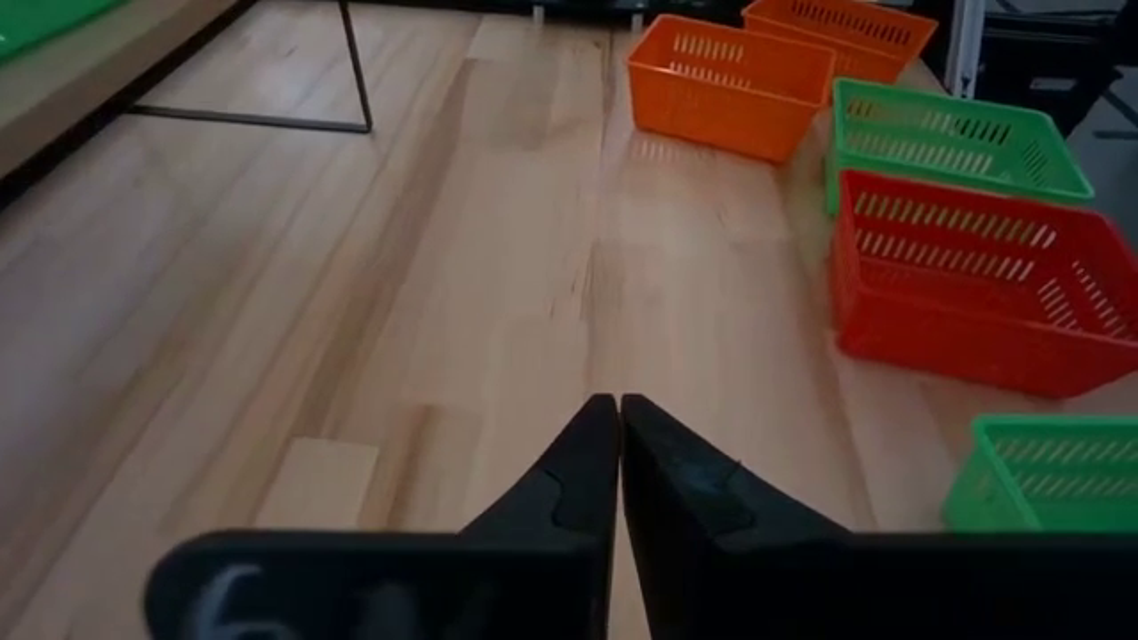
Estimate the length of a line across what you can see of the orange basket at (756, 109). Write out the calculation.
Actual size ≈ 14.8 cm
Opposite edges: (628, 68), (818, 108)
Apparent size = √((818 - 628)² + (108 - 68)²) = 194 px
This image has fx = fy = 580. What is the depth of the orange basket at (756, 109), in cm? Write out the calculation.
Distance from the camera = focal length · actual size / apparent size = 580 · 14.8 / 194 = 44.2 cm
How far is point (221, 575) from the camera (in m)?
0.033
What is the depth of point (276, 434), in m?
0.284
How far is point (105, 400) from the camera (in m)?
0.291
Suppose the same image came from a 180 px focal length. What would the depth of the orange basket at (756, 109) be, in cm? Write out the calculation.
Distance from the camera = focal length · actual size / apparent size = 180 · 14.8 / 194 = 13.7 cm
